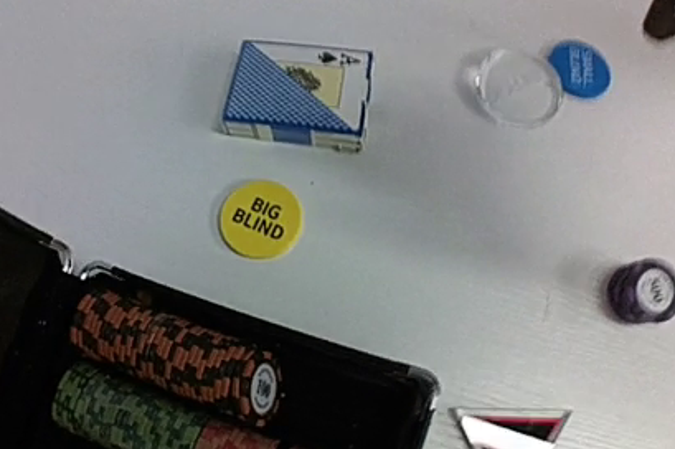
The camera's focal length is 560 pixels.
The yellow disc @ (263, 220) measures 5.1 cm across.
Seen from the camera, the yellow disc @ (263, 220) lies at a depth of 34.0 cm.
